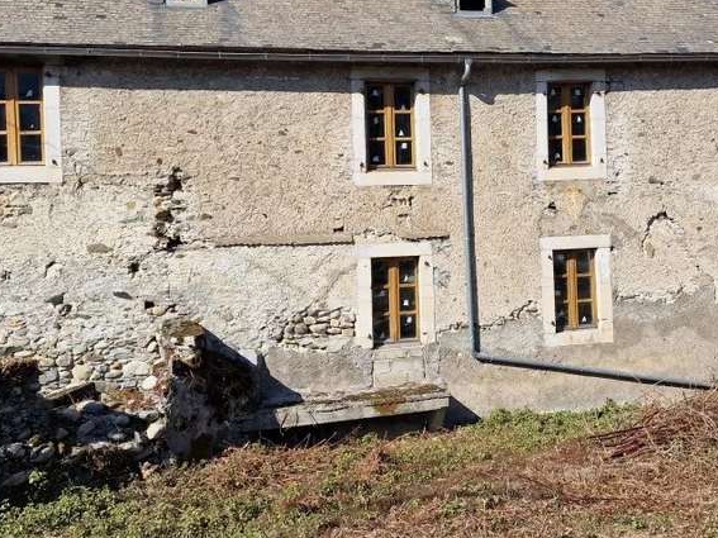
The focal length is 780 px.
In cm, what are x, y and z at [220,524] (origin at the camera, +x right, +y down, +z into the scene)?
(-116, 220, 704)

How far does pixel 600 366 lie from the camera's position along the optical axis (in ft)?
36.3

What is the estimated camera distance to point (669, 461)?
316 inches

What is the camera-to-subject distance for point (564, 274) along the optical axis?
437 inches

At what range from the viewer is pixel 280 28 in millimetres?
10817

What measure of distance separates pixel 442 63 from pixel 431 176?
1.59 m

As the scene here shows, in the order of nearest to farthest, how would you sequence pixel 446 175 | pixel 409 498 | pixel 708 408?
pixel 409 498, pixel 708 408, pixel 446 175

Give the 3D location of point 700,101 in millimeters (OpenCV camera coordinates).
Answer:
(5168, -2528, 11150)

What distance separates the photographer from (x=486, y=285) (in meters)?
10.9

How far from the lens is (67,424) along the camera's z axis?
8.45 metres

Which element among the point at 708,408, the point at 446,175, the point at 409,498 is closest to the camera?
the point at 409,498

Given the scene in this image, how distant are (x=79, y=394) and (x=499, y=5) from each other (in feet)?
26.6

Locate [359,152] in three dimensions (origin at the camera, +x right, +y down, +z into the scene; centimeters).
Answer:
(2, -160, 1067)

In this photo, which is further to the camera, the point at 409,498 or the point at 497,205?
the point at 497,205

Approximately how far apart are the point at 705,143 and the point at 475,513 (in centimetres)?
725

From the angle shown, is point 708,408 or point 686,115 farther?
point 686,115

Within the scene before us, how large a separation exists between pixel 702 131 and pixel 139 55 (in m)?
7.98

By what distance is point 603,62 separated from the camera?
1084cm

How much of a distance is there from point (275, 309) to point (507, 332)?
324cm

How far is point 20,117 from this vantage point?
10.2m

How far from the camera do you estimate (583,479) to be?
767 cm

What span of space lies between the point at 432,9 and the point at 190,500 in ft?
25.5
